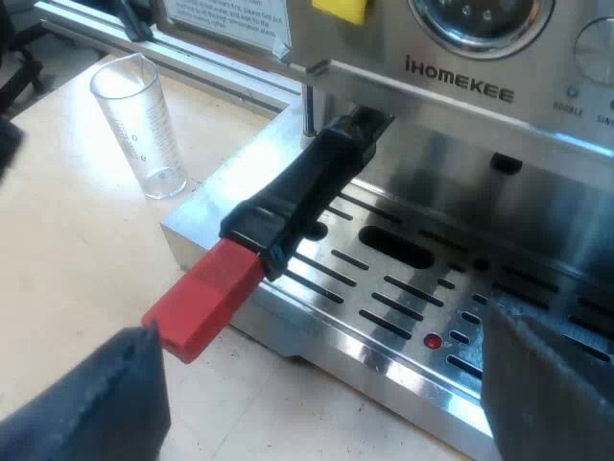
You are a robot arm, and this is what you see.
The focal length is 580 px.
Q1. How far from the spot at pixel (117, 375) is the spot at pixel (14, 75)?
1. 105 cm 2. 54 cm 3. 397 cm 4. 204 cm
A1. 4.

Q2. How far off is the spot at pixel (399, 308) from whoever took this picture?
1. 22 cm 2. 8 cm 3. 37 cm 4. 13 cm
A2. 3.

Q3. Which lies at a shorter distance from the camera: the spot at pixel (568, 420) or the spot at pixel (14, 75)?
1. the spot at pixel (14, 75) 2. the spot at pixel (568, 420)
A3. 2.

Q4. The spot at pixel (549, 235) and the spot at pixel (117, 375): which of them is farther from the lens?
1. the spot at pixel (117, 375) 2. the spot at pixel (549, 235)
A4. 2.

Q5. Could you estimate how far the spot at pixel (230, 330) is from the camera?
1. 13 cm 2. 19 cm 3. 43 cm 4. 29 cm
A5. 3.

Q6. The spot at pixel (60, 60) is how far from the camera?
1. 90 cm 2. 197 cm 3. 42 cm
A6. 2.

